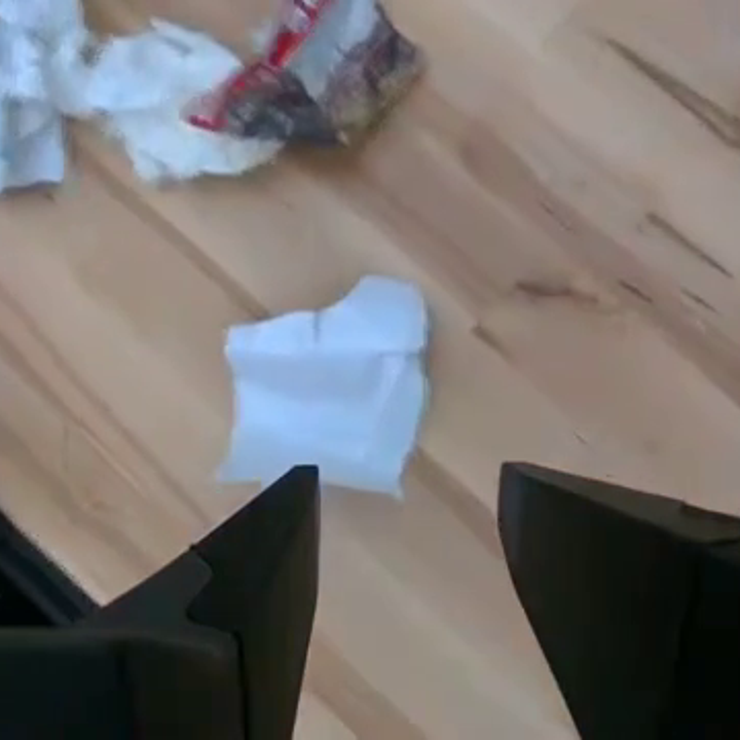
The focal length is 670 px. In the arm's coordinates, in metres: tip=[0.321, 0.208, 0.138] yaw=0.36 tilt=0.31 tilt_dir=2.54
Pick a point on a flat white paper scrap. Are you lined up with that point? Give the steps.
Flat white paper scrap: pixel (327, 391)
Going straight down, the gripper lands at: (442, 384)
Error right in the picture ≈ -0.042 m
Error up in the picture ≈ -0.003 m
Picture right, in the arm's axes = (cos(yaw), sin(yaw)) = (cos(0.36), sin(0.36)) = (0.936, 0.352)
Picture up, in the arm's axes = (-sin(yaw), cos(yaw)) = (-0.352, 0.936)
Move = error right × picture right + error up × picture up = -0.042 × (0.936, 0.352) + (-0.003) × (-0.352, 0.936) = (-0.038, -0.018) m
Goal = tip + move = (0.321, 0.208) + (-0.038, -0.018) = (0.283, 0.190) m
Length of the move = √((-0.038)² + (-0.018)²) = 0.042 m
Lined up (within 0.02 m)? 0.042 ≥ 0.02, so no
